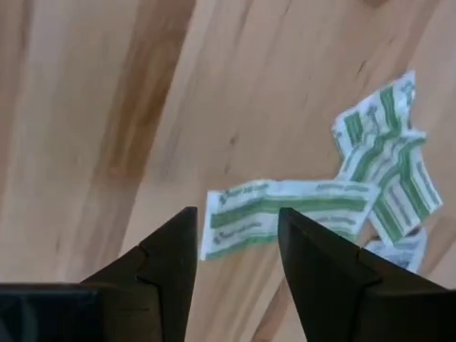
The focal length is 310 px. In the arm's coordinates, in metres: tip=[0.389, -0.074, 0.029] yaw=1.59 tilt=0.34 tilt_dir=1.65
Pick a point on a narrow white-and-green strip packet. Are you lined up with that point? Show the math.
Narrow white-and-green strip packet: at (336, 202)
Spot straight below the gripper: (216, 202)
Gap right in the picture ≈ 0.064 m
Gap up in the picture ≈ -0.009 m
Picture right, in the arm's axes = (cos(yaw), sin(yaw)) = (cos(1.59), sin(1.59)) = (-0.019, 1.000)
Picture up, in the arm's axes = (-sin(yaw), cos(yaw)) = (-1.000, -0.019)
Move = gap right · picture right + gap up · picture up = 0.064 · (-0.019, 1.000) + (-0.009) · (-1.000, -0.019) = (0.008, 0.064) m
Target = tip + move = (0.389, -0.074) + (0.008, 0.064) = (0.397, -0.010) m
Length of the move = √(0.008² + 0.064²) = 0.064 m
Lined up (within 0.02 m)? 0.064 ≥ 0.02, so no
